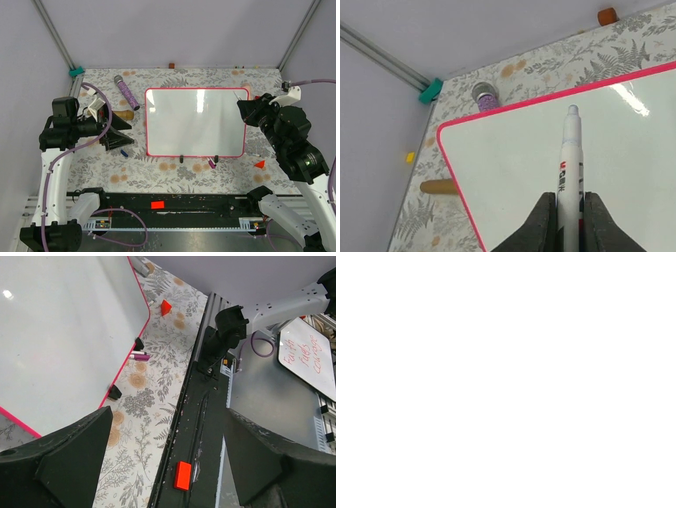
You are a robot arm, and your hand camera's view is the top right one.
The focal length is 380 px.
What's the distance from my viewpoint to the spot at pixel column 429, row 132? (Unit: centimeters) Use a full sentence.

Seen from the camera, the spot at pixel column 429, row 132 lies at a depth of 99.4cm.

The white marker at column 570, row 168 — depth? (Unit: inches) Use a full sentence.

In camera coordinates, the white marker at column 570, row 168 has a depth of 5.6in.

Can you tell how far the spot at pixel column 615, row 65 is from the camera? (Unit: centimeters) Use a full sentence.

The distance between the lens and the spot at pixel column 615, row 65 is 68.0cm.

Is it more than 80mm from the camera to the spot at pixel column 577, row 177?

yes

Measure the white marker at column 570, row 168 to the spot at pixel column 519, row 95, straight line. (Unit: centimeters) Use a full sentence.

The distance from the white marker at column 570, row 168 to the spot at pixel column 519, row 95 is 68.4cm.

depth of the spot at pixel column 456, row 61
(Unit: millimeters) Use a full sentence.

The camera is separated from the spot at pixel column 456, row 61 by 1002mm.

